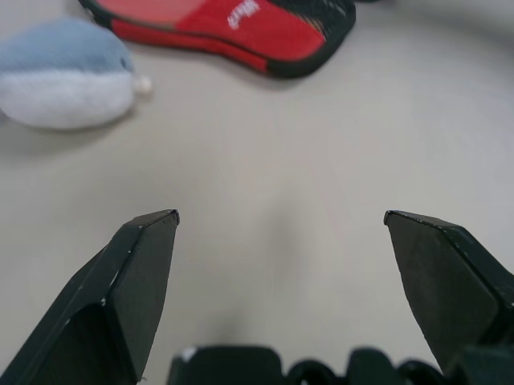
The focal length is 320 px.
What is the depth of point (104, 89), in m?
0.192
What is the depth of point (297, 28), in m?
0.249
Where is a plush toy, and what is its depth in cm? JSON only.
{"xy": [68, 78], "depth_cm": 18.1}
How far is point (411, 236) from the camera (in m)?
0.088
